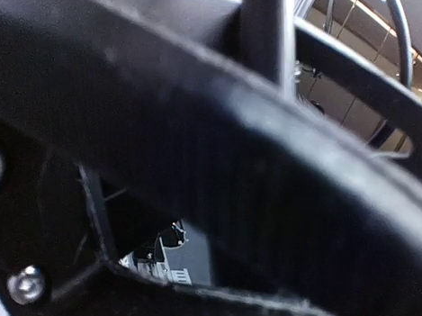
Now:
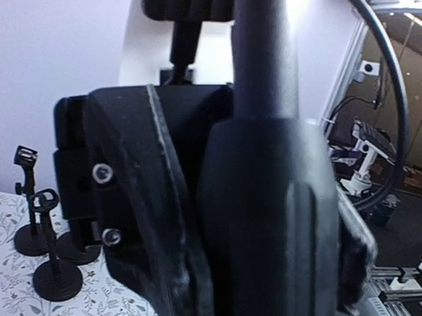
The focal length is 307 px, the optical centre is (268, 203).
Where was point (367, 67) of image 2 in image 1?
hidden
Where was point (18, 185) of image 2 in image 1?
out of view
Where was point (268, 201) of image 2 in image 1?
moved
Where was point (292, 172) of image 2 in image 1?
moved
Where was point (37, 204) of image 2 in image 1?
out of view
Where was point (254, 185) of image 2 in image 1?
moved
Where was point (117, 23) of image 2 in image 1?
out of view
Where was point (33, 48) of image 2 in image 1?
out of view
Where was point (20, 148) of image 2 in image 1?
out of view
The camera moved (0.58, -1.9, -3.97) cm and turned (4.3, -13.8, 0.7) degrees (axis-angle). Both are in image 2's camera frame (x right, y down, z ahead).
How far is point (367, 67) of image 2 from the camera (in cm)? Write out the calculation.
In image 1: hidden, so can't triangulate
Depth by eye ≈ 78.7 cm
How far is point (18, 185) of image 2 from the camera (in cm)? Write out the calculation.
In image 1: out of view, so can't triangulate
Depth by eye ≈ 50.6 cm
